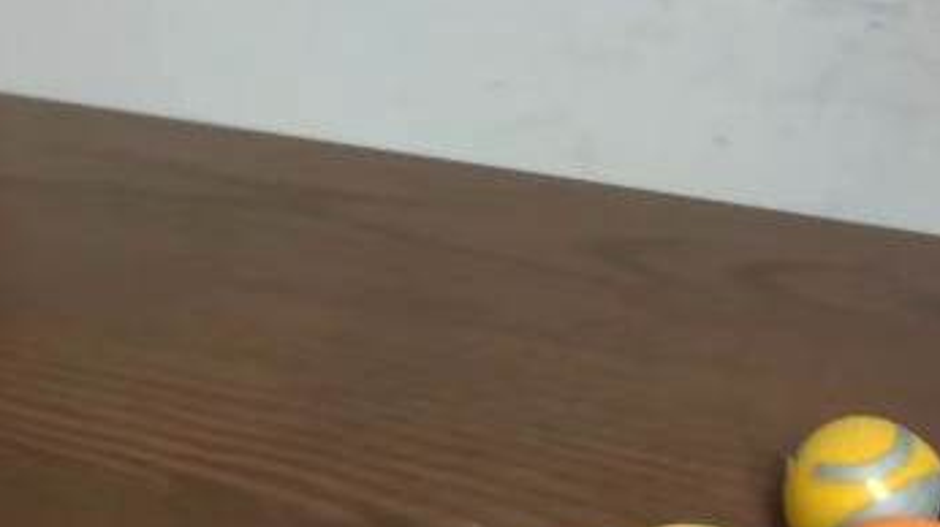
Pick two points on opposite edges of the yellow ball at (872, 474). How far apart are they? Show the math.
Physical size ≈ 5.3 cm
Opposite edges: (787, 502), (934, 454)
Size in pixels = sqrt((934 - 787)^2 + (502 - 454)^2) = 155 px
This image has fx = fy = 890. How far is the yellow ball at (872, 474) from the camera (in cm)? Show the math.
Distance from the camera = focal length * physical size / size in pixels = 890 * 5.3 / 155 = 30.4 cm
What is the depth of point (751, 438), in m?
0.394
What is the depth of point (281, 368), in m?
0.407
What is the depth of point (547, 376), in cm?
42.0
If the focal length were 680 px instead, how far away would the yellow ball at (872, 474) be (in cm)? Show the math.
Distance from the camera = focal length * physical size / size in pixels = 680 * 5.3 / 155 = 23.3 cm
